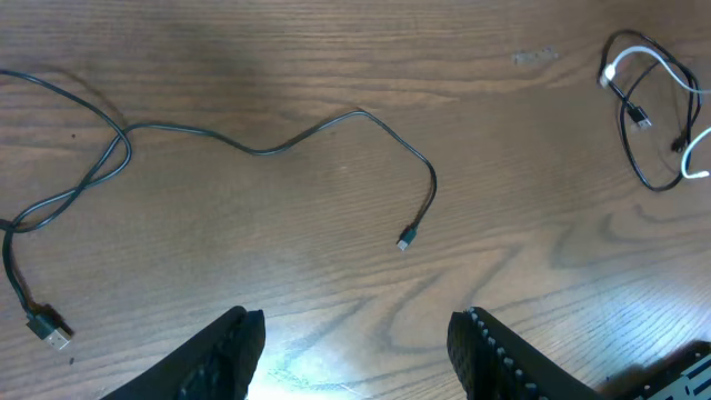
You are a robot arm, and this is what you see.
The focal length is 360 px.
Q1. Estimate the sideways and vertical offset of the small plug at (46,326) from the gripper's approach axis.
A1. left 0.223 metres; down 0.121 metres

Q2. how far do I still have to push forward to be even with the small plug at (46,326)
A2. around 0.119 metres

